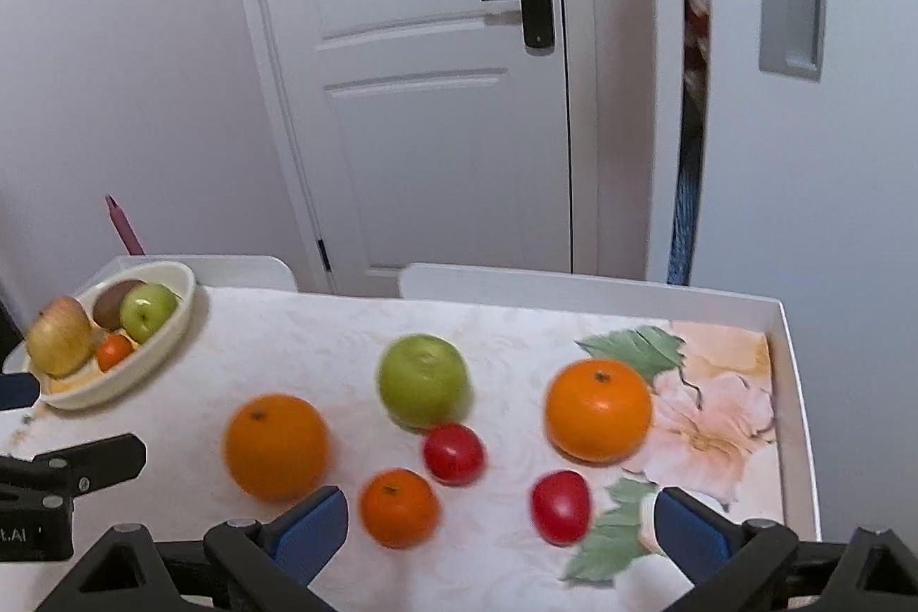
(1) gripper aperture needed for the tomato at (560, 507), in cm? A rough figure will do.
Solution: 3 centimeters
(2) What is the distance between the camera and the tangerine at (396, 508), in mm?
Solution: 233 millimeters
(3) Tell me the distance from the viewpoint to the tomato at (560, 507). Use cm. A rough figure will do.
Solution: 23 centimeters
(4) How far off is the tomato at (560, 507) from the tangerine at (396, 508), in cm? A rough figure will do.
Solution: 8 centimeters
